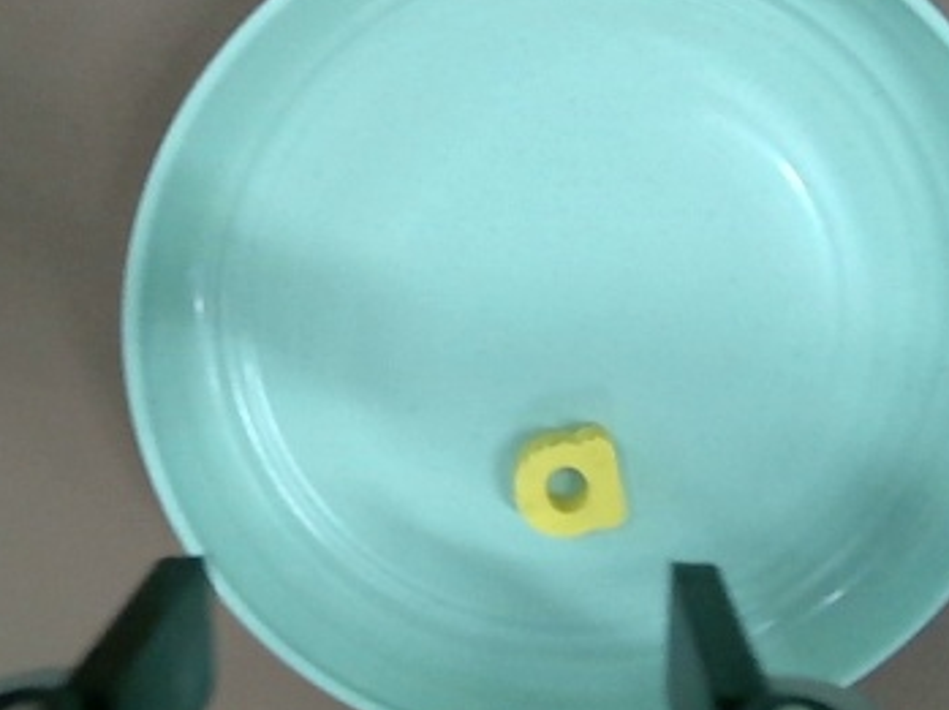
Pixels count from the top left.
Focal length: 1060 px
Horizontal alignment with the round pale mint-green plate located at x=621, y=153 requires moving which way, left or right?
right
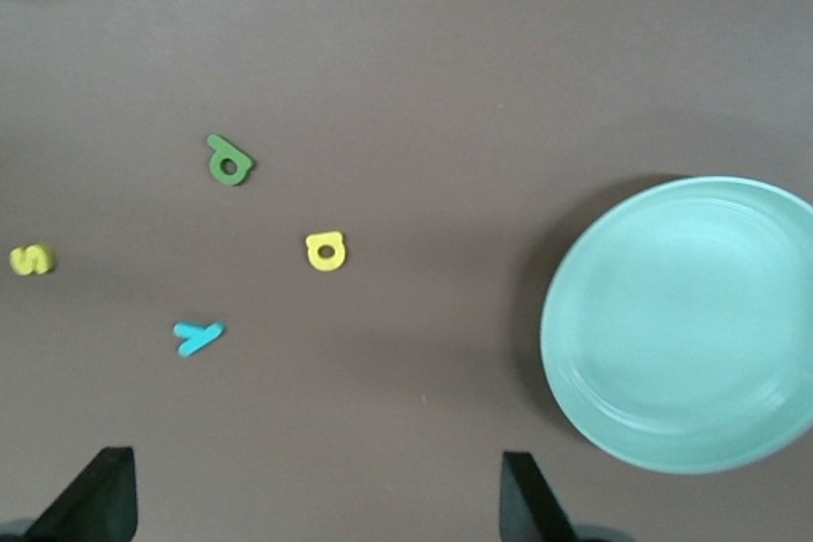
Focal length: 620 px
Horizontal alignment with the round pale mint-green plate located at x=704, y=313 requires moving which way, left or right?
right
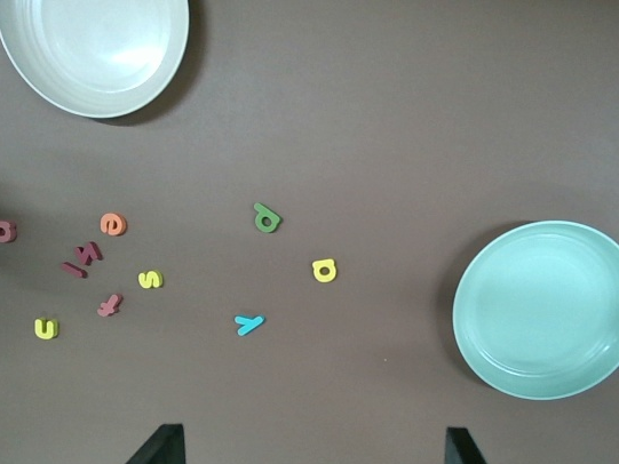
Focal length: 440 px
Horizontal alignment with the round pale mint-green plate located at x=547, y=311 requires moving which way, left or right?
right
